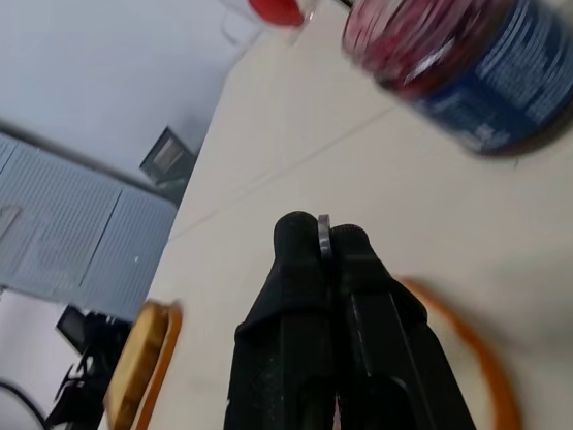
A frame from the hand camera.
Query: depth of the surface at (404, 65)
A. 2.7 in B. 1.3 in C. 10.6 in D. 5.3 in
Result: D. 5.3 in
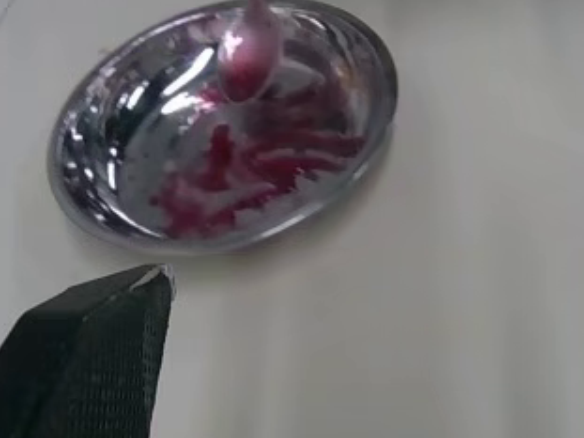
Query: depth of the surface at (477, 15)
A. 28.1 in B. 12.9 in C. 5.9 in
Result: B. 12.9 in
